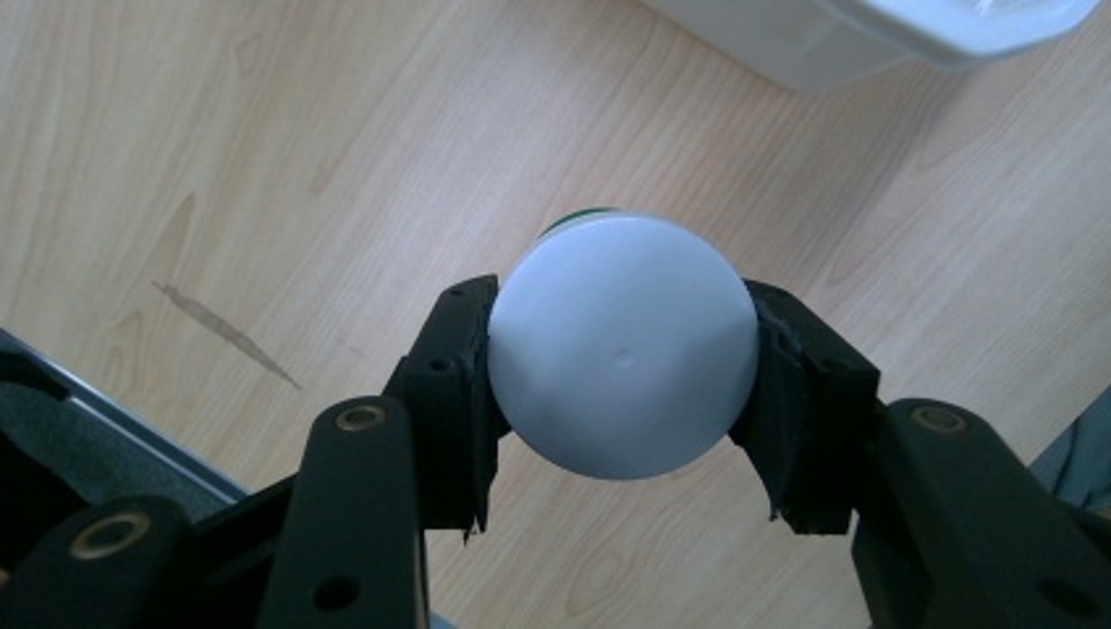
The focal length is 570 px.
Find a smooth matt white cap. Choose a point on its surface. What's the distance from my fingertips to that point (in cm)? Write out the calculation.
Where the fingertips would meet: pixel (604, 352), depth ≈ 11.4 cm
Smooth matt white cap: pixel (627, 342), depth ≈ 9.0 cm
Forward = object depth - fingertip depth = 9.0 - 11.4 = -2.4 cm
Right of the fingertips ≈ 0.2 cm
Down from the fingertips ≈ -0.3 cm
Distance = sqrt(forward^2 + right^2 + down^2) = sqrt((-2.4)^2 + 0.2^2 + (-0.3)^2) = 2.4 cm
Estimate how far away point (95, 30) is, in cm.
26.8
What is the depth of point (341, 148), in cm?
26.5
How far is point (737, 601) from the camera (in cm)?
29.0
